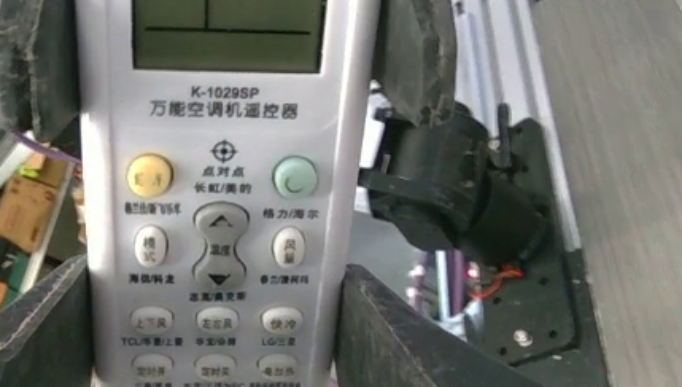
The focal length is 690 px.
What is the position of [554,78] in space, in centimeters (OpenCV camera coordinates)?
(17.0, -9.4, 59.8)

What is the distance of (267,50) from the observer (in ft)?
0.36

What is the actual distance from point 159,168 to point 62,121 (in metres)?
0.02

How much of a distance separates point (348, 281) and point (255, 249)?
0.060ft

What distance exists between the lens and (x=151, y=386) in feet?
0.44

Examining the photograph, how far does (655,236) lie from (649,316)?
0.05m

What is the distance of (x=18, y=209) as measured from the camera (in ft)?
11.54

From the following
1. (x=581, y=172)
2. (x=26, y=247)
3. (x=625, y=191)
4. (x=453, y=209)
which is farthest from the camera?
(x=26, y=247)

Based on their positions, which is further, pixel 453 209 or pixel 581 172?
pixel 581 172

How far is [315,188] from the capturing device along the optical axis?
0.399 ft

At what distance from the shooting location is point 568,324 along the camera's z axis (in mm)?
476

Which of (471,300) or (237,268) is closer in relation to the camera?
(237,268)

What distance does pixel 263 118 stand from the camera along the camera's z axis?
4.49 inches

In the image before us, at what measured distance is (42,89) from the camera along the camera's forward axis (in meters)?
0.09

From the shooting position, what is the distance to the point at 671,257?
1.482 ft

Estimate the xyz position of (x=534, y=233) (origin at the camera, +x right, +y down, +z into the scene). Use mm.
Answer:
(134, 28, 516)

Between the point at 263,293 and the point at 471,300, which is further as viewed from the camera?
the point at 471,300

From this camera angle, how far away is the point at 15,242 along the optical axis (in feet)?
11.31

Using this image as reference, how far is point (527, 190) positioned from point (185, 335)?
45.4cm

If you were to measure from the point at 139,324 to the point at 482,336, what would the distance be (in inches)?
16.87

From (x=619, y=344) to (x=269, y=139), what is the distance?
0.40 m

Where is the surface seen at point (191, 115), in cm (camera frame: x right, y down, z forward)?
(-2.5, -1.3, 11.2)

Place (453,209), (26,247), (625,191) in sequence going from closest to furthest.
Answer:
(453,209)
(625,191)
(26,247)
